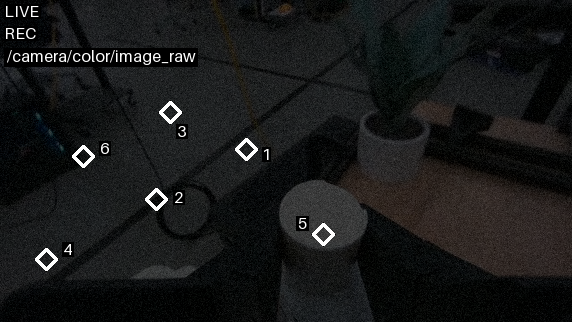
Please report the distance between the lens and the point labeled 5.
9 cm
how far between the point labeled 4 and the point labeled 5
181 cm
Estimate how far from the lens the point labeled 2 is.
163 cm
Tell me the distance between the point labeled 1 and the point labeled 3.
91 cm
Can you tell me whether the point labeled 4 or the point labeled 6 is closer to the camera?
The point labeled 4
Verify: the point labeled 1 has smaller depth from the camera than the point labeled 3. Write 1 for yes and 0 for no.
1
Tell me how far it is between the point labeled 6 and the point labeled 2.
82 cm
